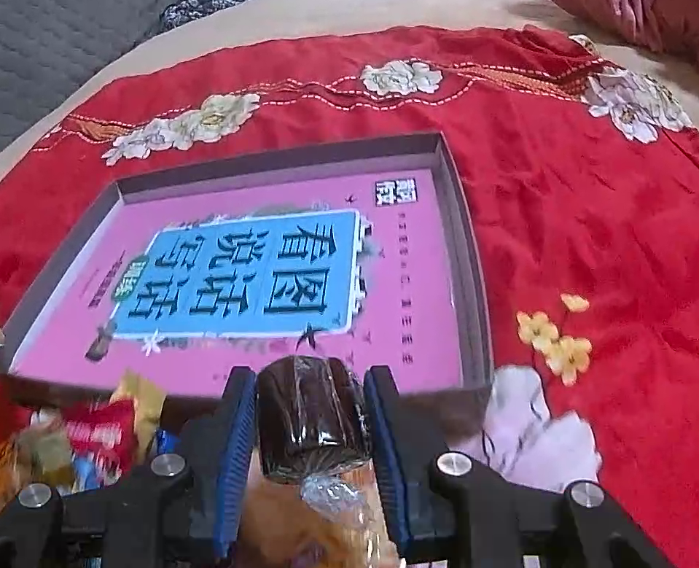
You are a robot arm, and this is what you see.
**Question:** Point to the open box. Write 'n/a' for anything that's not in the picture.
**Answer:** <468, 263>

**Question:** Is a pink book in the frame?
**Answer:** yes

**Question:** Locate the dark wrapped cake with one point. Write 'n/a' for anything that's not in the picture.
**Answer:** <307, 418>

